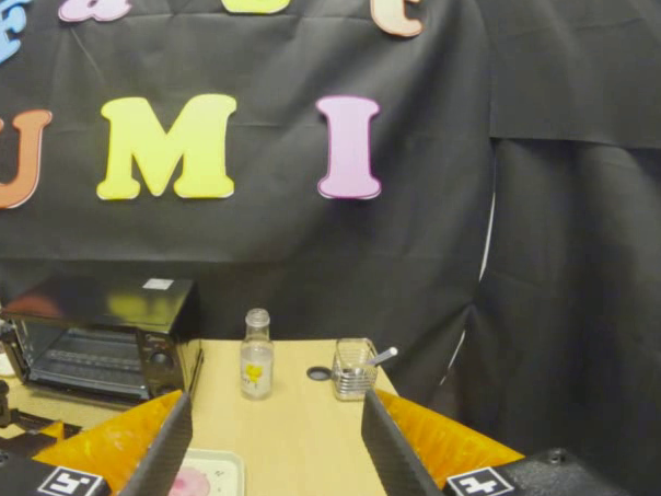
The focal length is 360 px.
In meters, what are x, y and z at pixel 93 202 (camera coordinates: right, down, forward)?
(-0.561, -0.135, 0.697)

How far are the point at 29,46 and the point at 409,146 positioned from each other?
3.602ft

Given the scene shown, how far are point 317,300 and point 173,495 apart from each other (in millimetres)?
629

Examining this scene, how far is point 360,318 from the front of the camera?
3.026ft

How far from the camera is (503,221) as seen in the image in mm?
902

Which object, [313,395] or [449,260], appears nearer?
[313,395]

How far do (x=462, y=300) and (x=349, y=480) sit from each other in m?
0.717

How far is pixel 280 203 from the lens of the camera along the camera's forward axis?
823mm

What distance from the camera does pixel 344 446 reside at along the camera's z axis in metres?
0.482

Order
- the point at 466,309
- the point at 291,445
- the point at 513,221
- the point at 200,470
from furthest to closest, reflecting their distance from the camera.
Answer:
the point at 466,309
the point at 513,221
the point at 291,445
the point at 200,470

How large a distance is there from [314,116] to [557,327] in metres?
0.824

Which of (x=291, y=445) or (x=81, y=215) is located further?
(x=81, y=215)

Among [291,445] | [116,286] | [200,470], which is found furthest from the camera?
[116,286]

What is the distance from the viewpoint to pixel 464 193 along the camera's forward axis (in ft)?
3.045

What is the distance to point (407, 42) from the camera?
841mm

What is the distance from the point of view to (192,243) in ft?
2.597

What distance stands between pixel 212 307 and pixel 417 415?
78.2cm

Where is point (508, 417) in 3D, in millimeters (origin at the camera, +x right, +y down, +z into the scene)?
(512, 504, 763)

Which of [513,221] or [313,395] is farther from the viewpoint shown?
[513,221]

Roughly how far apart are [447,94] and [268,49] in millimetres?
507

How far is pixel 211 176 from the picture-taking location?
78.0cm

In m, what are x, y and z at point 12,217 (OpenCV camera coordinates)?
(-0.797, -0.105, 0.615)

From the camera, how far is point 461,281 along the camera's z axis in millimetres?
978
